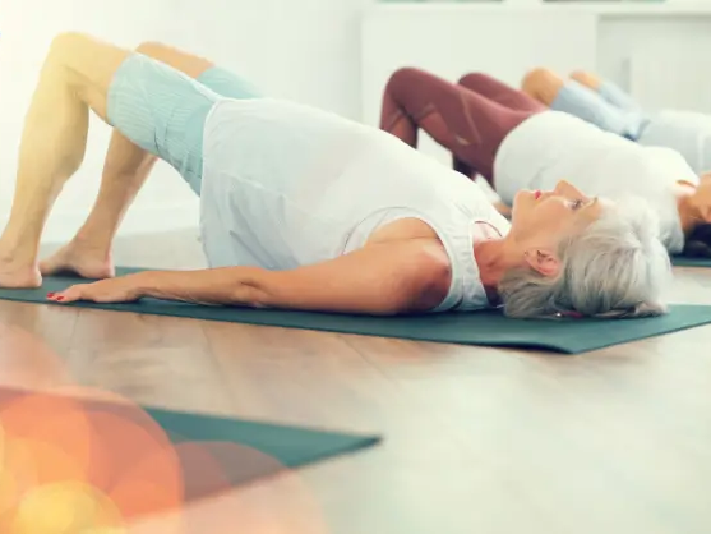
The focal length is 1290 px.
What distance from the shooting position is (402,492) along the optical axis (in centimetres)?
141

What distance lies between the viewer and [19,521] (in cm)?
129

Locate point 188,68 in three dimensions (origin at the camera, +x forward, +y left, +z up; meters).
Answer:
(3.18, 0.41, 0.49)

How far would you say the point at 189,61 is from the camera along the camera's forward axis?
319 centimetres

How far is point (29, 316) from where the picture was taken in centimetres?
280

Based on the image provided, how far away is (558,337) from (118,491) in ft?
3.87

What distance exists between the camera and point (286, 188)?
2.74 meters

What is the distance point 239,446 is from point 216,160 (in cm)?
133

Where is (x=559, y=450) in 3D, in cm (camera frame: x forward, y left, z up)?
(160, -25, -23)

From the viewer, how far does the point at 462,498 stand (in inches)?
54.3

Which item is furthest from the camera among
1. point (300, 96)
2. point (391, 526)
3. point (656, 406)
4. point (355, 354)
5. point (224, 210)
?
point (300, 96)

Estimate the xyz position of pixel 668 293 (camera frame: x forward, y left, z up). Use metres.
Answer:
(3.21, -0.78, -0.07)

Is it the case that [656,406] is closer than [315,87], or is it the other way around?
[656,406]

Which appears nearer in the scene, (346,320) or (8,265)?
(346,320)

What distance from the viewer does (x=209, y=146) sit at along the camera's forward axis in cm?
284

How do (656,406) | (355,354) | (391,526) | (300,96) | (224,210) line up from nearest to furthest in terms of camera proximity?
(391,526) < (656,406) < (355,354) < (224,210) < (300,96)

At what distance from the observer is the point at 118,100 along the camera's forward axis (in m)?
2.95

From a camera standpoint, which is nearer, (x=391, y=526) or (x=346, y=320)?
(x=391, y=526)

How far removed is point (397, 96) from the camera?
4400 millimetres

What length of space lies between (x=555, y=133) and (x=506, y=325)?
1.86 metres

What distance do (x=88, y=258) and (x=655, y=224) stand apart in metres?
1.56

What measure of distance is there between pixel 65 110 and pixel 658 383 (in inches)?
64.1

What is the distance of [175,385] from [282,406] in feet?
0.82
